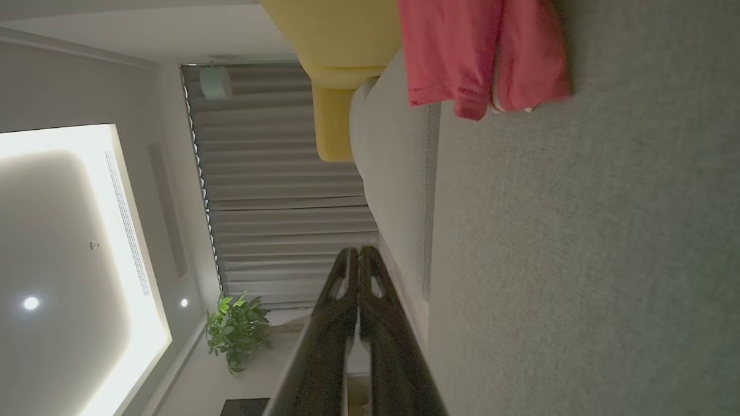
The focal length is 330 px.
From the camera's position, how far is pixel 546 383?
170mm

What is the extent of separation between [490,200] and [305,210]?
12.075 ft

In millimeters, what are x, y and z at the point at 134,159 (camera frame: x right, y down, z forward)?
(-2139, -441, 2890)

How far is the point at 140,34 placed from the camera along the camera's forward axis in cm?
201.6

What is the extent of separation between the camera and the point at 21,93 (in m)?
1.814

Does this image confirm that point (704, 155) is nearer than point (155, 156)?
Yes

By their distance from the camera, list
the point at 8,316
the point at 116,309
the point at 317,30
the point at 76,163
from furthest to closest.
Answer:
the point at 116,309
the point at 76,163
the point at 8,316
the point at 317,30

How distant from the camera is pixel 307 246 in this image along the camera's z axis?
393.8 centimetres

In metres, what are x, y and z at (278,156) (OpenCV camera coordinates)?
(-1.018, -0.567, 3.626)

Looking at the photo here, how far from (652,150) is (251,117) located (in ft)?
12.325

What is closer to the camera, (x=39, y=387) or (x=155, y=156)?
(x=39, y=387)

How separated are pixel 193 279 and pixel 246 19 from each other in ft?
10.287

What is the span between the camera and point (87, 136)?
2467 mm

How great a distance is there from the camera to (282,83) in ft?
11.274

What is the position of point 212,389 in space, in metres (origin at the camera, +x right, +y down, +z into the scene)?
(-1.499, 1.726, 2.911)

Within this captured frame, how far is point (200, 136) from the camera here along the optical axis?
3501 mm

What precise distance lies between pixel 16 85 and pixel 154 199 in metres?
1.535

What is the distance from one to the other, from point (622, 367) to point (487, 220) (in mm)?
123

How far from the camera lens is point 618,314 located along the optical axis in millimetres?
129

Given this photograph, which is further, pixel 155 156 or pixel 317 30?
pixel 155 156

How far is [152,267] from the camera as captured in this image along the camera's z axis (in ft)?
10.061

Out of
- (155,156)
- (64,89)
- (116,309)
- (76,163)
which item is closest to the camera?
(64,89)

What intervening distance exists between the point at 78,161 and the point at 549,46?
130.30 inches
